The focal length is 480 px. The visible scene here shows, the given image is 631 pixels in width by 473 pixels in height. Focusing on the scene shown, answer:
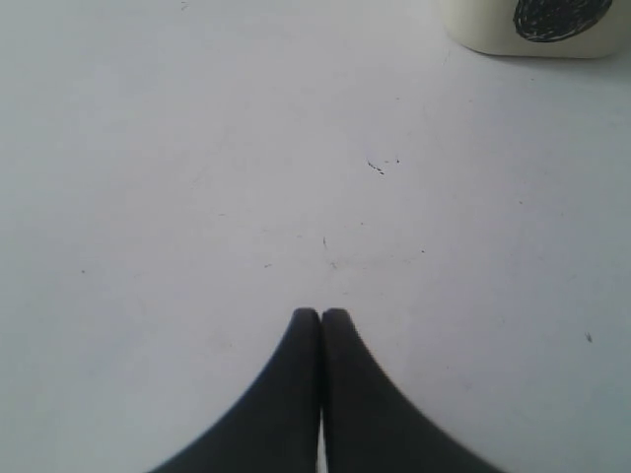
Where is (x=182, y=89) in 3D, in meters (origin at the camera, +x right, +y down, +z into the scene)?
(-0.106, -0.101, 0.394)

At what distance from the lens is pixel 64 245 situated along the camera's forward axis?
0.932ft

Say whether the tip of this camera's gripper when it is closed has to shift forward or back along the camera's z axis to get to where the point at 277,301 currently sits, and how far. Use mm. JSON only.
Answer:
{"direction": "forward", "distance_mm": 144}

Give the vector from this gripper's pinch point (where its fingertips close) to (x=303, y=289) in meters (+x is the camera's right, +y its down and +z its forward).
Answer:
(-0.008, 0.010, 0.150)

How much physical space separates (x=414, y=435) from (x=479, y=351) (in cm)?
19.7

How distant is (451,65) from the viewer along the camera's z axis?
42.6 centimetres

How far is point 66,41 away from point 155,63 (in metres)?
0.09

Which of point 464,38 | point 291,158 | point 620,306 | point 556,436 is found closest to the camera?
point 556,436

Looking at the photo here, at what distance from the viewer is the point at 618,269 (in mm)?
293

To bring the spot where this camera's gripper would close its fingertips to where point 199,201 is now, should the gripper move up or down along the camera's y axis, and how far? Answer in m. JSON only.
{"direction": "up", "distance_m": 0.040}

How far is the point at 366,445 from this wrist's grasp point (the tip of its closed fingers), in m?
0.06

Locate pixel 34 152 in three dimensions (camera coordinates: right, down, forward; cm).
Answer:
(-19.3, -4.3, 33.9)

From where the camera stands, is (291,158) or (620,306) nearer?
(620,306)

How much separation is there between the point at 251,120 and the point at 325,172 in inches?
3.06

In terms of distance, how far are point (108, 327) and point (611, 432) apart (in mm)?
250

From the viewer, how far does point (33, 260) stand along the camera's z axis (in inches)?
10.81

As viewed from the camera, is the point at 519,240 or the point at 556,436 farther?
the point at 519,240

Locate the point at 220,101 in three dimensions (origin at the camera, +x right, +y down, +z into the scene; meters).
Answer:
(-0.074, -0.089, 0.385)

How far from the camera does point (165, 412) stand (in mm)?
223

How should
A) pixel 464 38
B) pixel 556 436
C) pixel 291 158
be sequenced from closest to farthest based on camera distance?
pixel 556 436 → pixel 291 158 → pixel 464 38

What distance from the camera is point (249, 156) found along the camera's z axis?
0.34 m

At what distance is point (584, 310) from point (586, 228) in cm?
6.8

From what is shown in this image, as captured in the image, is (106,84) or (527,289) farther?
(106,84)

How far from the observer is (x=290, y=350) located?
93 mm

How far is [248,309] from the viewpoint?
0.26m

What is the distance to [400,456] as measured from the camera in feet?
0.20

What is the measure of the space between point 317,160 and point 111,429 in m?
0.21
